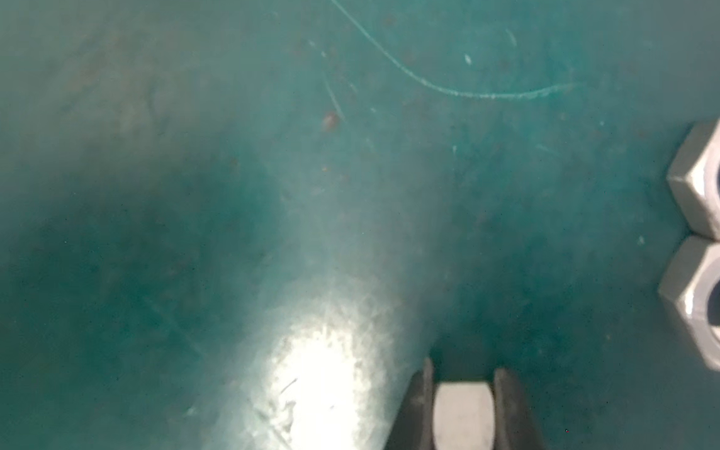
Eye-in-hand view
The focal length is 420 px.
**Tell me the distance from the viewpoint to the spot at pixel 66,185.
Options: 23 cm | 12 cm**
12 cm

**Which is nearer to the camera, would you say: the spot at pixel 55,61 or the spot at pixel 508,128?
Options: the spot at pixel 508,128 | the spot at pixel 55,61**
the spot at pixel 508,128

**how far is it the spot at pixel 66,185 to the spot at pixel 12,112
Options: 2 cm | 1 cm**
2 cm

